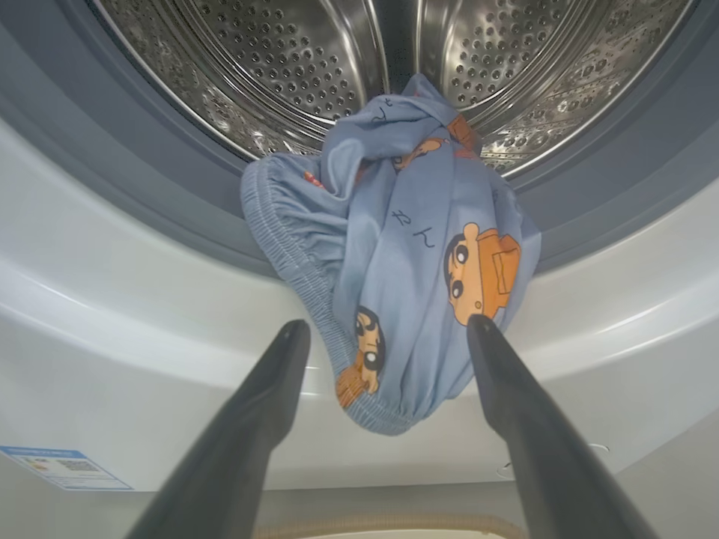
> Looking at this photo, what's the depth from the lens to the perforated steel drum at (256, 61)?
~0.454 meters.
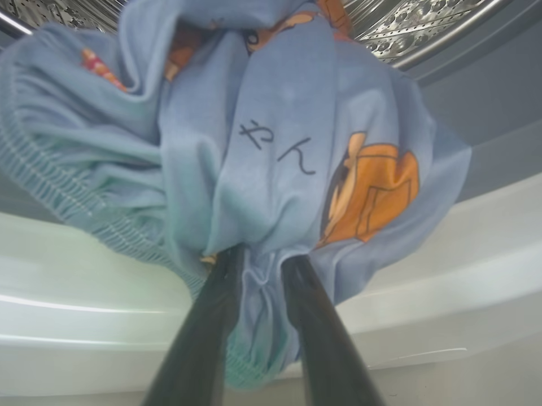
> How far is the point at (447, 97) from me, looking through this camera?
~0.117 meters.
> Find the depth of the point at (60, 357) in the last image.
~0.135 meters.
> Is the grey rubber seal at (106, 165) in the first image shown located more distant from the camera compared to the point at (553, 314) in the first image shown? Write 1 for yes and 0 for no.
0
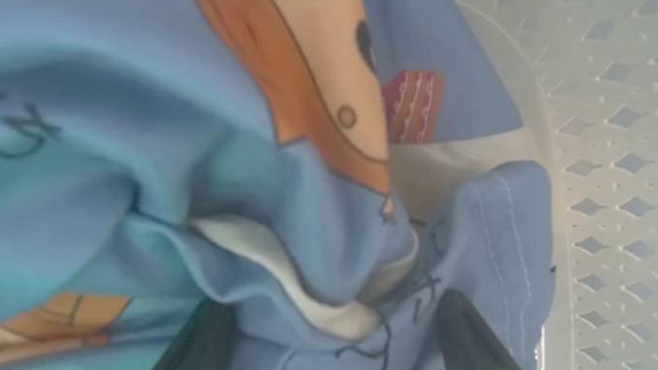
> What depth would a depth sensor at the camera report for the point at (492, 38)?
~0.128 meters.
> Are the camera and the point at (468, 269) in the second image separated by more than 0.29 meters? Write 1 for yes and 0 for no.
0
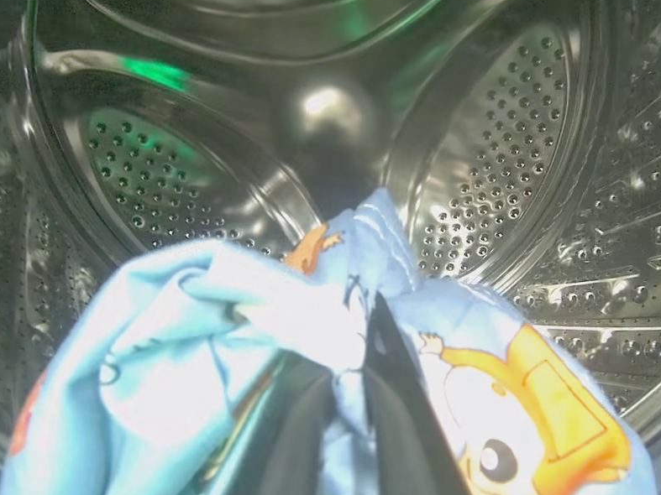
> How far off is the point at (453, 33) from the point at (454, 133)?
~0.090 meters.
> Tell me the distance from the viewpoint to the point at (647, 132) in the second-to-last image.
~0.108 meters.
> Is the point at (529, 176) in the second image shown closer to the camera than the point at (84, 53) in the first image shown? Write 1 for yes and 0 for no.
1
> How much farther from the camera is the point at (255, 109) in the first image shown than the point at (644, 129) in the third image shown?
0.359 meters.
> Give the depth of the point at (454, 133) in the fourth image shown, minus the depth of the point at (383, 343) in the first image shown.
0.248 meters.
